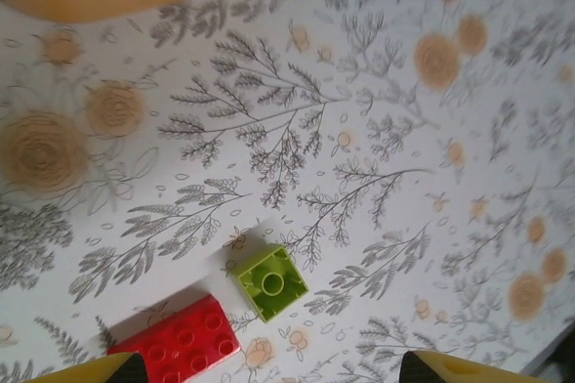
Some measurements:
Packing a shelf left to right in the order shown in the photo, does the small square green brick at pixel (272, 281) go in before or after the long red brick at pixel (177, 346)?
after
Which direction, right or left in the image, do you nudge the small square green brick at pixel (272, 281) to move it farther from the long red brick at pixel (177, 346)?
right
